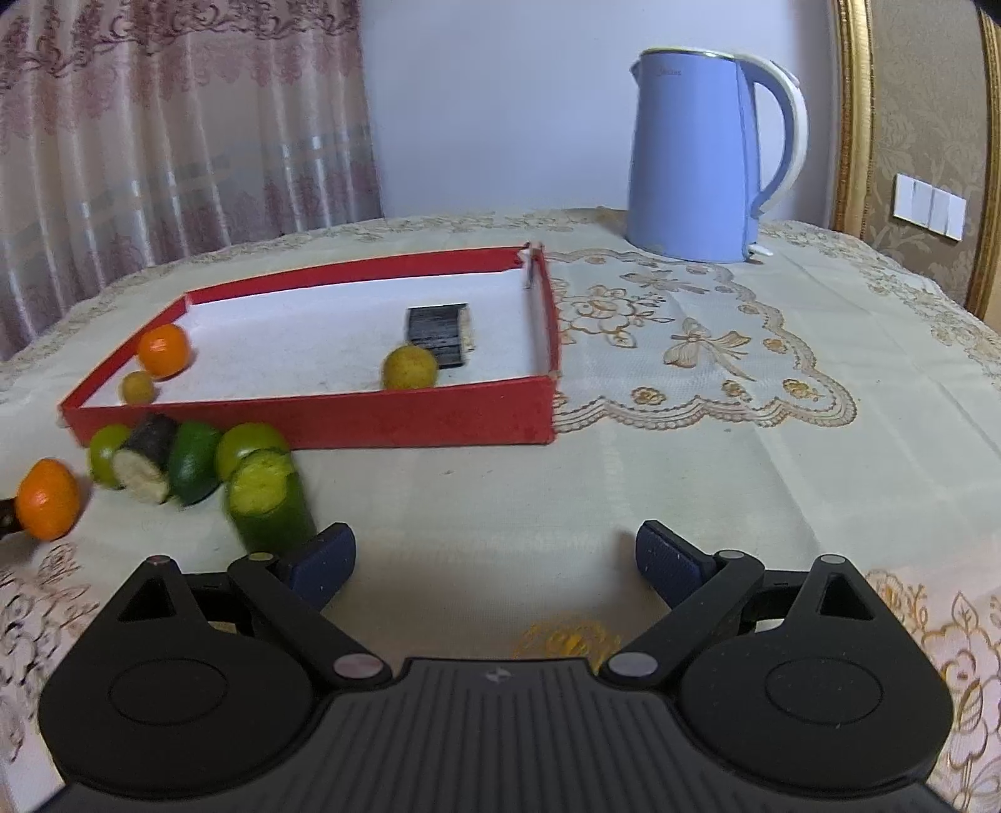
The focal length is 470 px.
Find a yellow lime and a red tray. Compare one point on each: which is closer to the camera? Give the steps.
Yellow lime: pixel (410, 368), depth: about 22.7 cm
Red tray: pixel (376, 424), depth: about 20.1 cm
Comparison: 20.1 < 22.7
Closer: red tray
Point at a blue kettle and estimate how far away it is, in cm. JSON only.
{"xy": [707, 156], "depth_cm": 37.5}
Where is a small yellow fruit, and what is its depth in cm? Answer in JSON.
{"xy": [138, 387], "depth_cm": 24.2}
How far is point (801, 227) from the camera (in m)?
0.60
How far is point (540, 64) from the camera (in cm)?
87.4
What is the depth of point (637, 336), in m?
0.29
